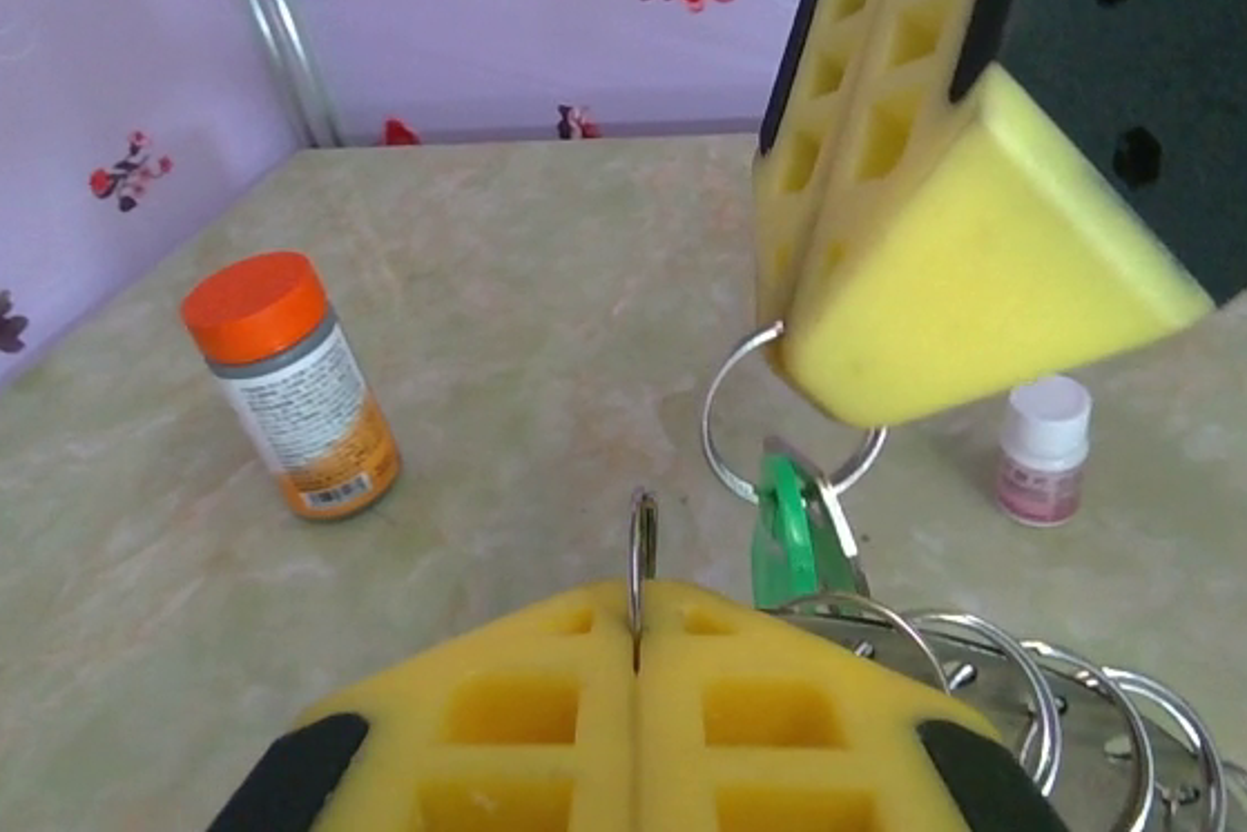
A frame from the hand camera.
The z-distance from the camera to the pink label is 30.5 centimetres.
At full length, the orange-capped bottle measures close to 11.4 centimetres.
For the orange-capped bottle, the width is 4.8 centimetres.
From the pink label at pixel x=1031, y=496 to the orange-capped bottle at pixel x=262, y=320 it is 28.4 centimetres.
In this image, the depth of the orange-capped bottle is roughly 32.3 centimetres.
